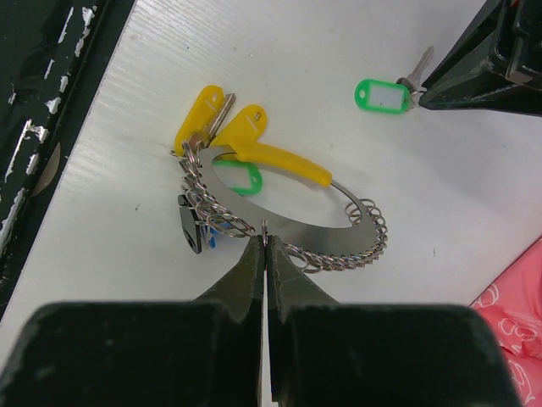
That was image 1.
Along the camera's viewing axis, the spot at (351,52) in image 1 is 22.9 cm out.
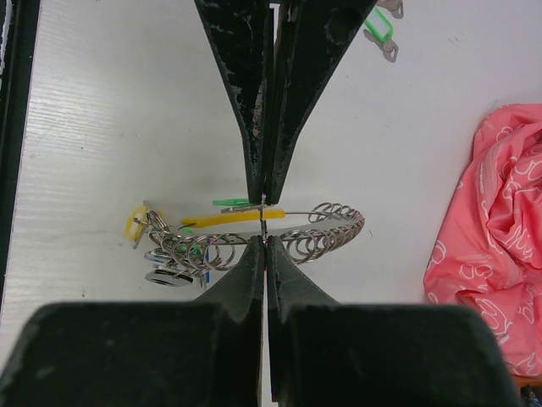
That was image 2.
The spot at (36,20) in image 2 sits 21.9 cm from the camera.
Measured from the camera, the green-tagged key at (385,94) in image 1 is 24.7 cm away.
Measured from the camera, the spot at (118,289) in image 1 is 21.0 cm away.
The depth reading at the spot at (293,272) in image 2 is 9.9 cm.
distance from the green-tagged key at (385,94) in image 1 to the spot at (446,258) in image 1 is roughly 17.6 cm
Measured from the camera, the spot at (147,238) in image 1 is 20.9 cm away.
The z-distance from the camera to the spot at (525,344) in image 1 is 36.5 cm.
